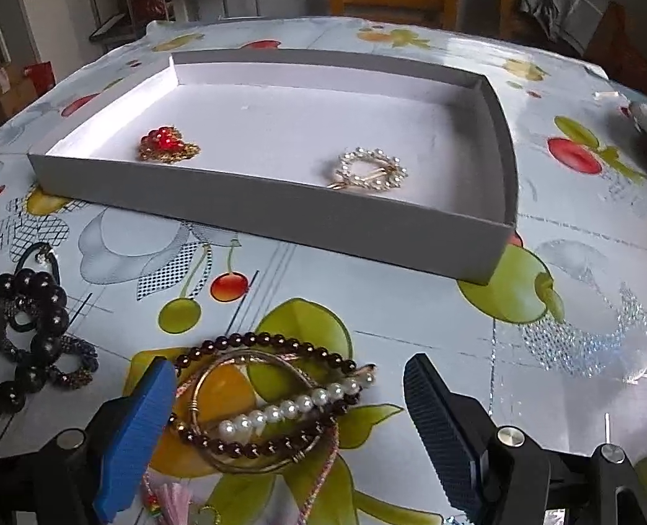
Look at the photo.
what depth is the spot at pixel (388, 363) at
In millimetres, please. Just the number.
144
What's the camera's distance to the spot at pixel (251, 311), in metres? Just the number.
0.161
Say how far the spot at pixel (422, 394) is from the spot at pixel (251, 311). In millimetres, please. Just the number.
85
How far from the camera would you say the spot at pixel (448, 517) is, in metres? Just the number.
0.102
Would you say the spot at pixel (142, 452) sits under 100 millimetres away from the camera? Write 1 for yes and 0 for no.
1
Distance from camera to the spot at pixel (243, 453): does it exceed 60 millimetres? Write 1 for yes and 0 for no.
1
